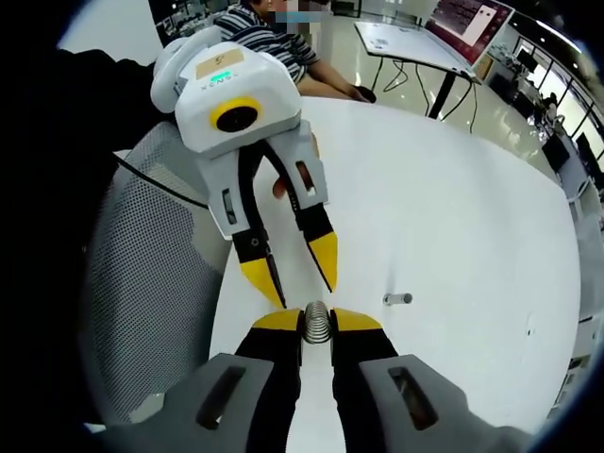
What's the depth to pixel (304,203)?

about 14.0 cm

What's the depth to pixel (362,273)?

about 24.1 cm

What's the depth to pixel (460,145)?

about 32.4 cm

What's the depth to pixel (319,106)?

about 37.2 cm

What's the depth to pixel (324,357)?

about 20.1 cm

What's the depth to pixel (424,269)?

about 23.7 cm

